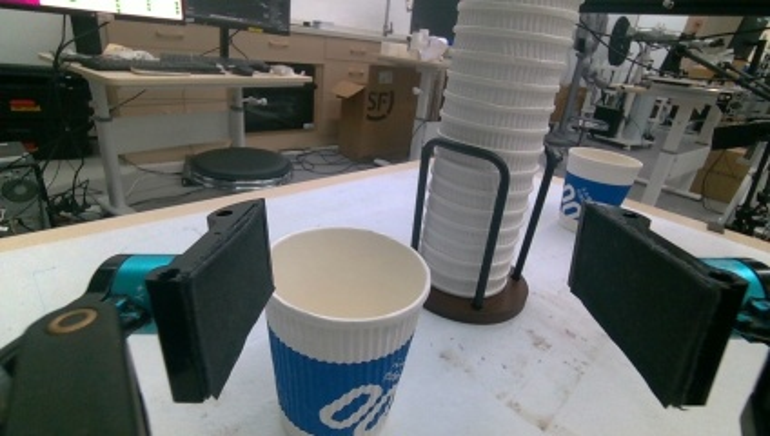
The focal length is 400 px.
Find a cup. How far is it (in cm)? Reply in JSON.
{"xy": [344, 307], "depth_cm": 21.6}
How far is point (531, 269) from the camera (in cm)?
38.2
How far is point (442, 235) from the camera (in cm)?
29.6
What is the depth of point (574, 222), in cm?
47.1
